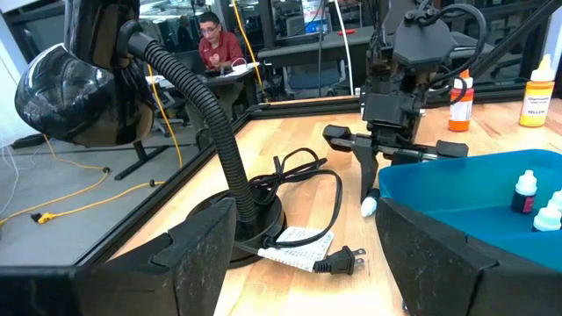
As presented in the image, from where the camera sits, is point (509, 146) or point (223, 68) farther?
point (223, 68)

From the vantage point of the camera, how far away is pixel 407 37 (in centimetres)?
32.1

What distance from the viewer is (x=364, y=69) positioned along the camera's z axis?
3.280 ft

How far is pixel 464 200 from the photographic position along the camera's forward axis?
13.15 inches

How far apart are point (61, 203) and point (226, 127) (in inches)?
120.72

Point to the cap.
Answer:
(371, 208)

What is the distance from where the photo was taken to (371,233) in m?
0.330

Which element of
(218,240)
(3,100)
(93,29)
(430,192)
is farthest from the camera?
(3,100)

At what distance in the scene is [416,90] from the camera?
1.122ft

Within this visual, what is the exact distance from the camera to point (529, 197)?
304 mm

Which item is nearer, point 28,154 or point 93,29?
point 93,29

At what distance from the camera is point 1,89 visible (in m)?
3.524

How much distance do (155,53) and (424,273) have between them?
273mm

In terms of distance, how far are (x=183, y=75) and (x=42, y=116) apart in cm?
14.0

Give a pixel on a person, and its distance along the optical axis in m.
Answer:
(213, 35), 2.561 m

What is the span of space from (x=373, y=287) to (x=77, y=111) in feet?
1.077

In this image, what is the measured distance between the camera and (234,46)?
256.9 cm

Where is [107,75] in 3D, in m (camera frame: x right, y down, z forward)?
(-0.174, -0.084, 0.278)

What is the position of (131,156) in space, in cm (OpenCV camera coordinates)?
(-182.7, -5.1, 339.1)
